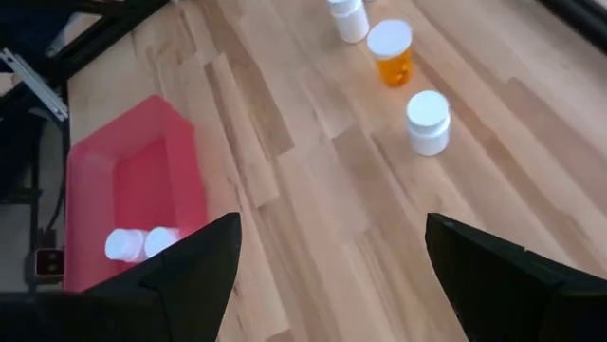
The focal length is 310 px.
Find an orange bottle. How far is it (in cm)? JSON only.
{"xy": [391, 34], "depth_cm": 31.8}
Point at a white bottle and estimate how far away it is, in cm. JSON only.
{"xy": [429, 117], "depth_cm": 27.1}
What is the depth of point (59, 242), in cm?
48.5
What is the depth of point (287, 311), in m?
0.336
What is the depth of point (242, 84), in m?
0.469
